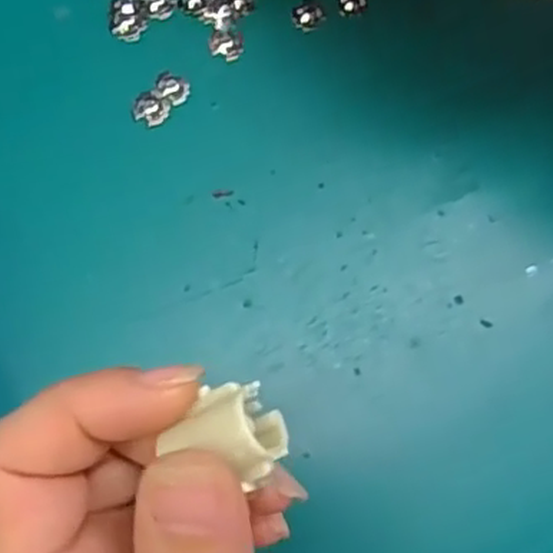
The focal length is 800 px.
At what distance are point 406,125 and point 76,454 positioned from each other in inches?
5.75

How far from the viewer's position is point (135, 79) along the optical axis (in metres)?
0.239

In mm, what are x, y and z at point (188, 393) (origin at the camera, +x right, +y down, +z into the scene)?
(-16, 21, 146)

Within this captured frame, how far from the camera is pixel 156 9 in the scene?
9.68 inches

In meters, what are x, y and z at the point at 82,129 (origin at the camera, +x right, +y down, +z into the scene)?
(-0.057, -0.043, 0.234)

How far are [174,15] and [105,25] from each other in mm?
21

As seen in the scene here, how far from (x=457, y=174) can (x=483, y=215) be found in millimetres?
14

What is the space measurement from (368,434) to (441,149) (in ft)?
0.282

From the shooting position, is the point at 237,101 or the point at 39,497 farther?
the point at 237,101

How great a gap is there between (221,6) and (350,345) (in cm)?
11.0

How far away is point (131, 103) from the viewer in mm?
237

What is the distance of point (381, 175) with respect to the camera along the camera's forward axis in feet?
0.787

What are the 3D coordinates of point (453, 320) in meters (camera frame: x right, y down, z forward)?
(0.049, 0.012, 0.230)

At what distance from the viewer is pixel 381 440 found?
0.722 feet

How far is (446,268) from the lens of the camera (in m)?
0.234

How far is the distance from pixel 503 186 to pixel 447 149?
19 millimetres

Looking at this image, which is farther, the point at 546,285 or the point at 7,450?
the point at 546,285

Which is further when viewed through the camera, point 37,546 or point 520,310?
point 520,310

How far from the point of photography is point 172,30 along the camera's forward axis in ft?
0.804

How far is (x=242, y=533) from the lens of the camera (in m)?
0.142

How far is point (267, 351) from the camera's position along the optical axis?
8.74 inches
